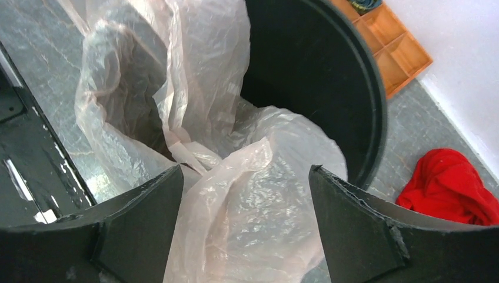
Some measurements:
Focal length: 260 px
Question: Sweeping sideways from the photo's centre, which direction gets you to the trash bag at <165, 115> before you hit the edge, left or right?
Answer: left

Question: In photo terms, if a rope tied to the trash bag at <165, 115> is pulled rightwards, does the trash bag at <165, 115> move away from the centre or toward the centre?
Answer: toward the centre

